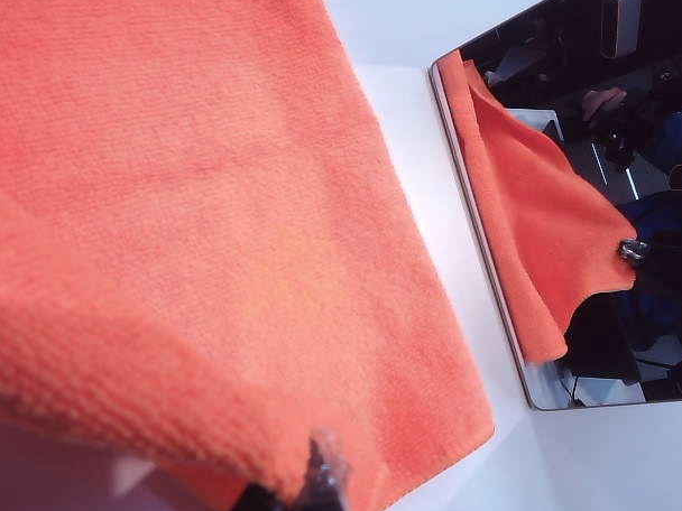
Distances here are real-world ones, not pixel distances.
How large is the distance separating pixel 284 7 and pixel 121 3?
6.8 cm

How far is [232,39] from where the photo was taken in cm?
21.3

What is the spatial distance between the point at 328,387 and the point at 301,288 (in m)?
0.040

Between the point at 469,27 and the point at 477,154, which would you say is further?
the point at 469,27

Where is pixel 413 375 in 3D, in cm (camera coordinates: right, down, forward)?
(3.1, 5.1, 21.8)

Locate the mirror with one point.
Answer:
(564, 210)

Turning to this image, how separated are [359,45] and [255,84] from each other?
0.070 metres

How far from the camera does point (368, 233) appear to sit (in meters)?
0.227

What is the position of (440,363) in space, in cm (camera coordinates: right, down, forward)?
(4.3, 4.7, 22.1)

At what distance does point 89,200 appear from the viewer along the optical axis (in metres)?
0.168

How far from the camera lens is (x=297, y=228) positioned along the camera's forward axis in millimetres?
211

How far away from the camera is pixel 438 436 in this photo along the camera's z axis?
0.690 ft

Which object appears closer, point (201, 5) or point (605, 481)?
point (201, 5)

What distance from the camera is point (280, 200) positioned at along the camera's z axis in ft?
0.688

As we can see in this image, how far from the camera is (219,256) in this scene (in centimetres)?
19.0

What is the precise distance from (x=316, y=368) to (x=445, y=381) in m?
0.058

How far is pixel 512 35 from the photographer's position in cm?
25.5

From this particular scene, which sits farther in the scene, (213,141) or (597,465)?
(597,465)
